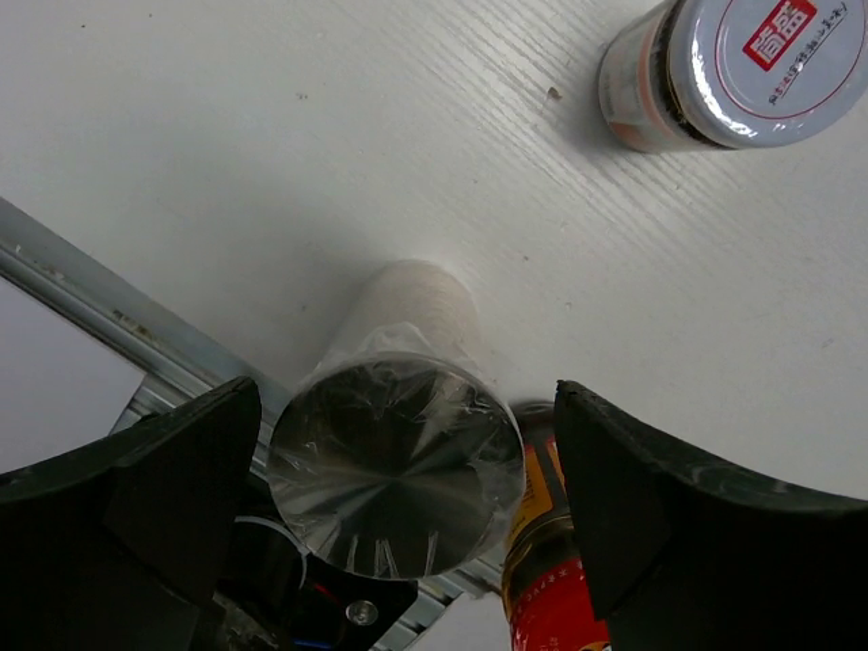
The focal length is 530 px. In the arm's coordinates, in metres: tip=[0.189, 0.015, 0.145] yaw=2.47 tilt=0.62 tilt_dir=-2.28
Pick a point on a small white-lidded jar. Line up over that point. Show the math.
Small white-lidded jar: at (707, 73)
Where the gripper would land: (404, 390)
Gap right in the image ≈ 0.094 m
Gap up in the image ≈ 0.089 m
Image right, in the arm's axes = (cos(yaw), sin(yaw)) = (cos(2.47), sin(2.47)) = (-0.783, 0.622)
Image up, in the arm's axes = (-sin(yaw), cos(yaw)) = (-0.622, -0.783)
Move = gap right × image right + gap up × image up = 0.094 × (-0.783, 0.622) + 0.089 × (-0.622, -0.783) = (-0.129, -0.011) m
Goal = tip + move = (0.189, 0.015) + (-0.129, -0.011) = (0.060, 0.004) m
Distance to move = √((-0.129)² + (-0.011)²) = 0.129 m
Already lined up (within 0.02 m)? 0.129 ≥ 0.02, so no
